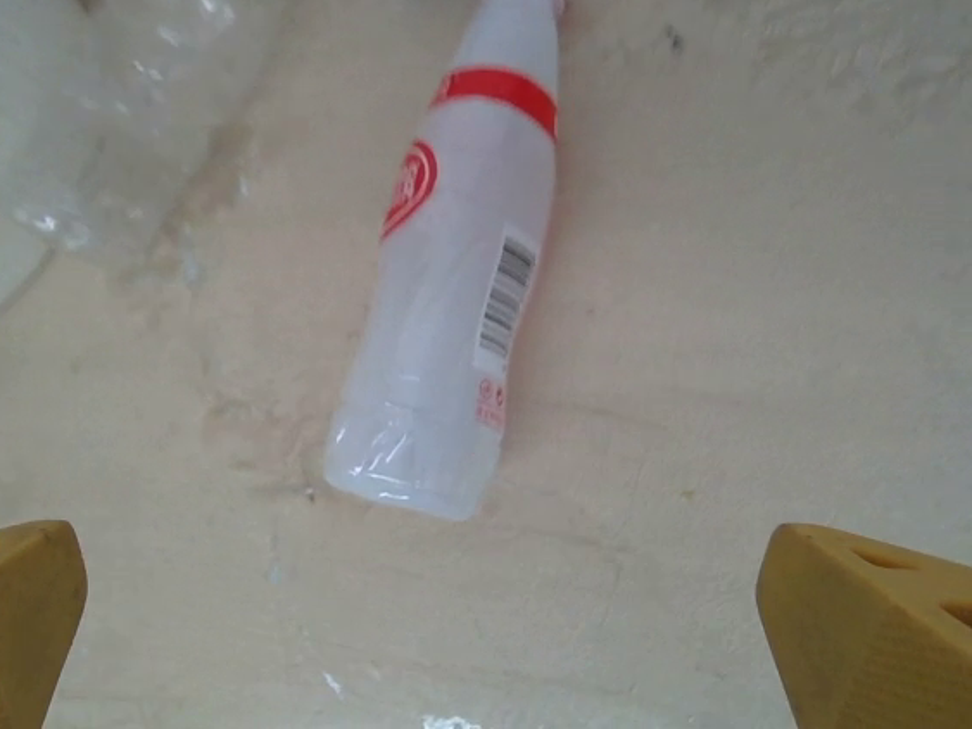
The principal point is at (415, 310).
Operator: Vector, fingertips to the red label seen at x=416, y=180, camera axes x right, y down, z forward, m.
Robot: (0.000, -0.076, 0.128)
